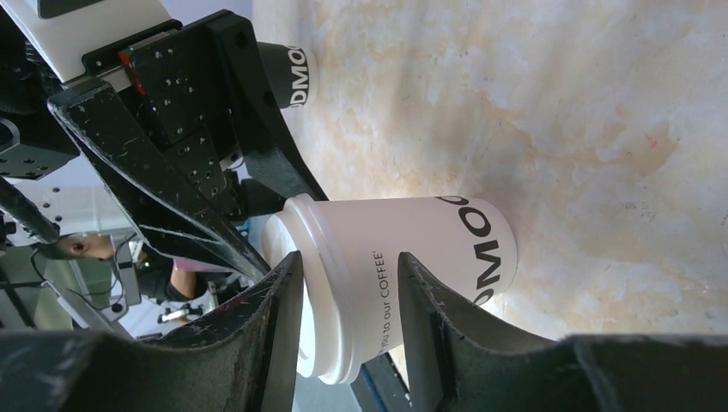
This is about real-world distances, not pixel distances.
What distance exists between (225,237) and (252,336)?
11.9cm

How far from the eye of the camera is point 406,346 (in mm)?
117

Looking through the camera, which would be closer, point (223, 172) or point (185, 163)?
point (185, 163)

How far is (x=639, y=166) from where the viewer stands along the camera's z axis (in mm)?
142

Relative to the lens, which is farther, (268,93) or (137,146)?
(268,93)

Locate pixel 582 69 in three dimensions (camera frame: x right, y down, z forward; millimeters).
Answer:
(93, -59, 156)

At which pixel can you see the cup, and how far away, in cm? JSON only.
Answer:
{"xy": [429, 249], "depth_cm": 16.8}

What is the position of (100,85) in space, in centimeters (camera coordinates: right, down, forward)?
(-10.5, -4.9, 14.7)

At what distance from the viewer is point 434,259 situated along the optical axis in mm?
168

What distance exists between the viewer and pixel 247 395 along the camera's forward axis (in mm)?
65

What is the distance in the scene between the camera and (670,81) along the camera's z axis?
0.424 feet

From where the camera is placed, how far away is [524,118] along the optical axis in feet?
0.609

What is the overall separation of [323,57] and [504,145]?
26.9cm

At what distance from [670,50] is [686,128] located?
28mm

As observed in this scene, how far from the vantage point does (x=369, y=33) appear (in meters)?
0.307

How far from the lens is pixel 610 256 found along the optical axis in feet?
0.514

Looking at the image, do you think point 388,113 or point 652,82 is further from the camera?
point 388,113
